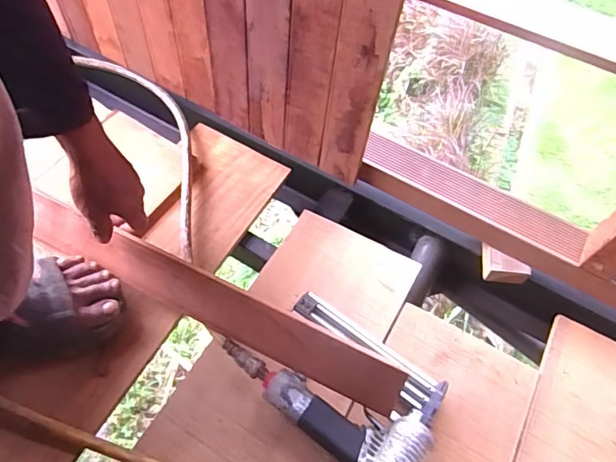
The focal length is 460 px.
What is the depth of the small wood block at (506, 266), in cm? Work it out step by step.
Opposite edges: (481, 249), (531, 275)
True size ≈ 8.1 cm
Size in the image = √((531 − 481)² + (275 − 249)²) = 56 px
Depth = focal length × true size ÷ size in the image = 460 × 8.1 ÷ 56 = 66.5 cm
